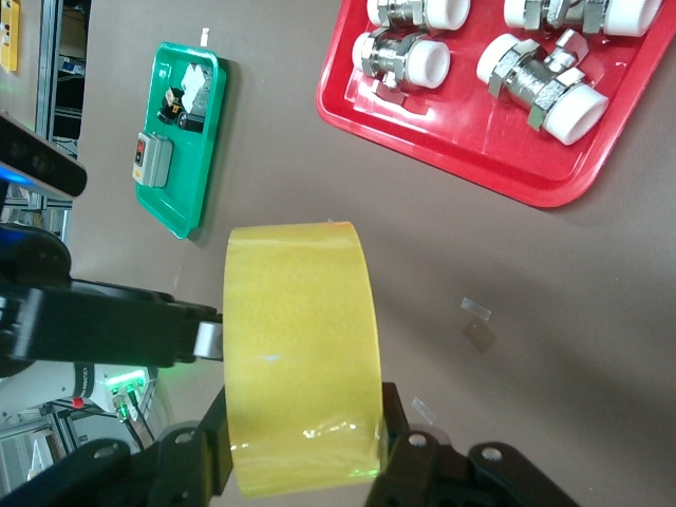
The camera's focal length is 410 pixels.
1. I need to know if the spot at (545, 325) is closer than 10 in to the camera.
No
2. What's the depth to the spot at (137, 39)? Tell me briefly.
Around 37.3 in.
3. For the log: distance between the spot at (545, 325) and the spot at (137, 39)? Tell me briefly.
Just about 41.3 in.
